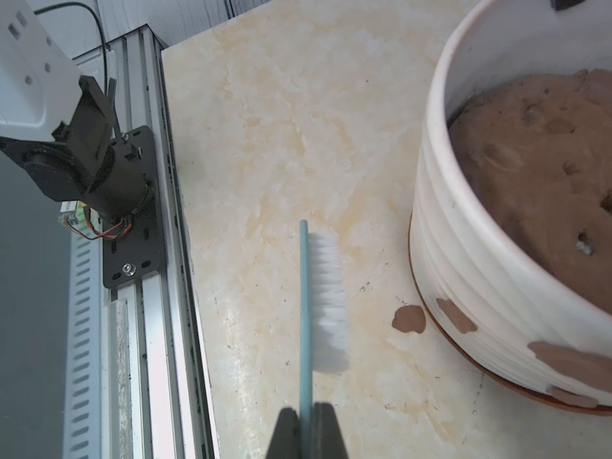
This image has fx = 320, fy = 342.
1. i need the depth for the spot at pixel (52, 167)
A) 0.39 meters
B) 0.57 meters
C) 0.27 meters
D) 0.83 meters
C
2. Which sits closer to the camera, the spot at pixel (450, 254) or the spot at pixel (53, 159), in this frame?
A) the spot at pixel (450, 254)
B) the spot at pixel (53, 159)
A
3. what is distance between the spot at pixel (52, 167) and the spot at pixel (107, 191)
A) 0.12 meters
B) 0.06 meters
B
4. distance camera the spot at pixel (335, 440)
A) 0.12 meters
B) 0.08 meters
B
5. Please tell me the depth of the spot at pixel (601, 106) as seen from the camera.
A) 0.18 meters
B) 0.36 meters
A
6. If I'm looking through this camera, how far away is the spot at pixel (107, 191)?
A) 0.20 meters
B) 0.33 meters
B
7. Distance from camera to the spot at pixel (377, 428): does it exceed 0.1 meters?
A) No
B) Yes
B
